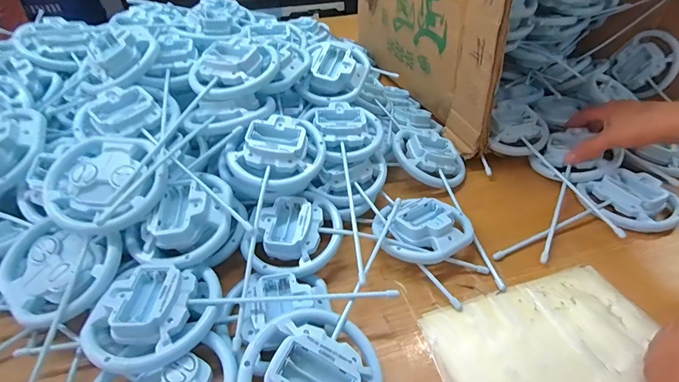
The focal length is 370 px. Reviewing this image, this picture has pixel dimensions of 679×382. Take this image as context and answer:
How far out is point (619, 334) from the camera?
0.309 m

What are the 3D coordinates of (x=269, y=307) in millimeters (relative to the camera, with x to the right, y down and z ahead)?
(-61, 100, 316)

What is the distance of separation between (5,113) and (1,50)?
0.588ft

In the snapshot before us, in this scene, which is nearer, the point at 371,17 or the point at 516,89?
the point at 516,89

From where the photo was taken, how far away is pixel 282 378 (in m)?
0.247

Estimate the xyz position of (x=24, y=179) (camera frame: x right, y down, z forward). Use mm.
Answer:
(-318, -12, 370)

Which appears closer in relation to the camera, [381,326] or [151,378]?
[151,378]

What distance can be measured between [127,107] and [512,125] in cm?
47.8

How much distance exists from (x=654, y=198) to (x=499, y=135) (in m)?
0.183

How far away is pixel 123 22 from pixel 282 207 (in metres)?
0.368

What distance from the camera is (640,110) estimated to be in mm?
397

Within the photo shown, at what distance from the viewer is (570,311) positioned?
327mm

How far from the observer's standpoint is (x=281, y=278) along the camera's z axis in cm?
34.1

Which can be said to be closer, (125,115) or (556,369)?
(556,369)

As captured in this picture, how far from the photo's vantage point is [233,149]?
0.389m

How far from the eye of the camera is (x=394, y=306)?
34.2 cm

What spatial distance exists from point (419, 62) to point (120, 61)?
0.422 meters

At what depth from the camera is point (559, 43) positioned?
2.103 ft

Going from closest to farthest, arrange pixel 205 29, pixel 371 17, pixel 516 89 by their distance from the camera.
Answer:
pixel 205 29
pixel 516 89
pixel 371 17

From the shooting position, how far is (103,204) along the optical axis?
331 mm

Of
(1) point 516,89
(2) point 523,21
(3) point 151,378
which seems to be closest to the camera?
(3) point 151,378

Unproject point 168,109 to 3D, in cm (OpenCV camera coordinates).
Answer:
(-19.2, -9.1, 41.0)

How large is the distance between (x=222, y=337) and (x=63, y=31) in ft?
1.582
